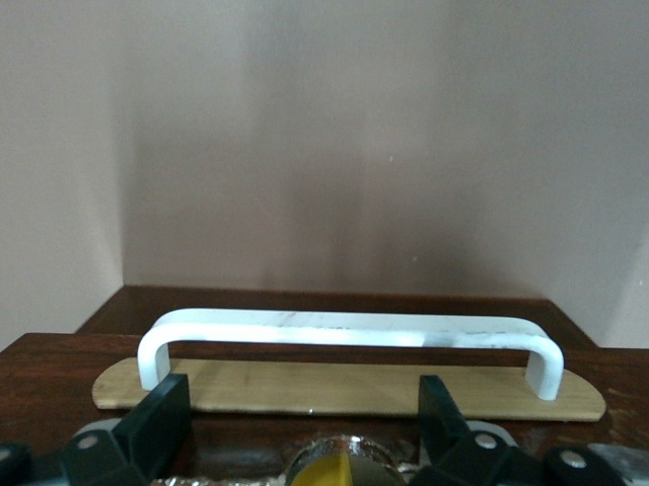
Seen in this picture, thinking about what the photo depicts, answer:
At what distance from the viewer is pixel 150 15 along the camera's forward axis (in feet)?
0.784

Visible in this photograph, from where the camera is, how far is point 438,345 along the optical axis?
0.471 feet

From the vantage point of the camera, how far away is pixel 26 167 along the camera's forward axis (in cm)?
27.5

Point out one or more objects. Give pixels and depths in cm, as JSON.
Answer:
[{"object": "white bar handle", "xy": [345, 328], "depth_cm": 14.2}]

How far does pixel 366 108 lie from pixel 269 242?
11.9cm

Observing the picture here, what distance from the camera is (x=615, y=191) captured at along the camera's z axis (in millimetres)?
283

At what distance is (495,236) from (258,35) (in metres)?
0.218

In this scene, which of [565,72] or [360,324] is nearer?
[360,324]

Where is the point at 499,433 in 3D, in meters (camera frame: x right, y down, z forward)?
(0.057, 0.062, 0.129)

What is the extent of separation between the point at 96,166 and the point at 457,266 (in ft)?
0.908

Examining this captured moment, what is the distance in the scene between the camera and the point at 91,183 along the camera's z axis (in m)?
0.280

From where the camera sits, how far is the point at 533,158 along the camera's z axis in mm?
274

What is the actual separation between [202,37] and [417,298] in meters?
0.238

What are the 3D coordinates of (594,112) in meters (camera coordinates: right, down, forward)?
(0.179, -0.090, 0.261)

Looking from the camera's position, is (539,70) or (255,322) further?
(539,70)

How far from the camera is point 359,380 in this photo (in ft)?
0.559

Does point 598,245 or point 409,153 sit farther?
point 598,245

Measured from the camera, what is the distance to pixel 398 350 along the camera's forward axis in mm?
197
